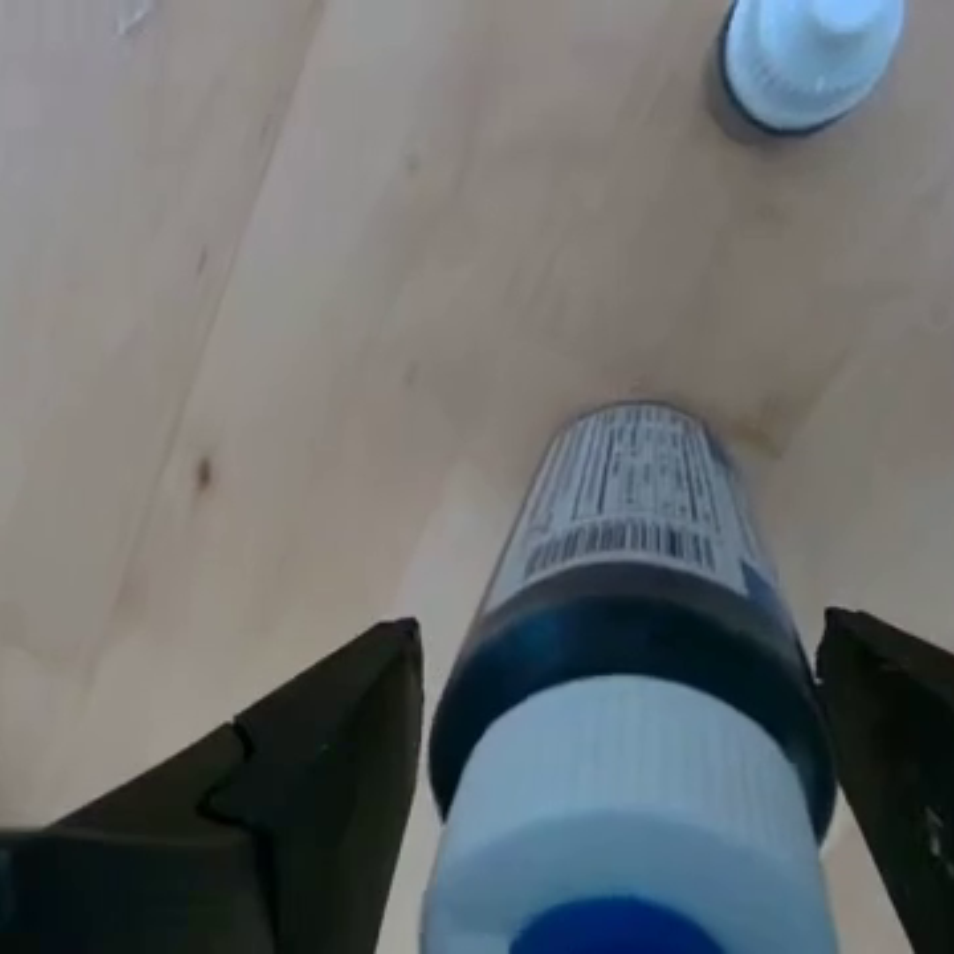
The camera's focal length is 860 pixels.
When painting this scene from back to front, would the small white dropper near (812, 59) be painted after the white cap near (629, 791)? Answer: no
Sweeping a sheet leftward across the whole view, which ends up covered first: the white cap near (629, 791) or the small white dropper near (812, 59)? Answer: the small white dropper
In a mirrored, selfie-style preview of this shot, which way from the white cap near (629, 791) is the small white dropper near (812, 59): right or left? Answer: left
